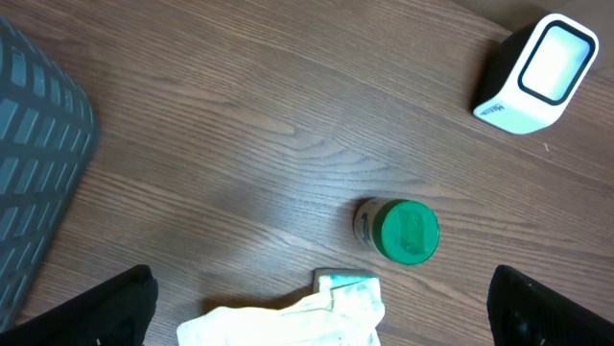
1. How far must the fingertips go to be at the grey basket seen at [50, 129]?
0.243 metres.
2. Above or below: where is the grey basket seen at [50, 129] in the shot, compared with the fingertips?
Above.
